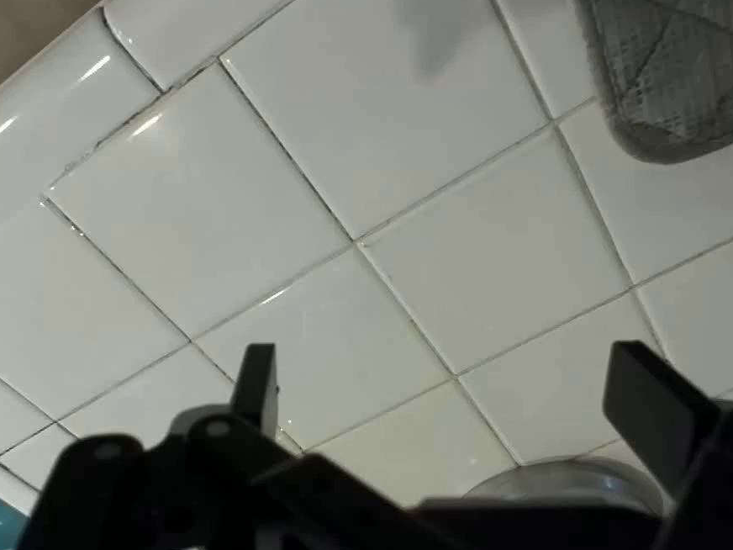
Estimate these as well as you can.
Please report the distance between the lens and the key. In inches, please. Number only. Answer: No key in this image
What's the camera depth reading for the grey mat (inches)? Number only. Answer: 10.7
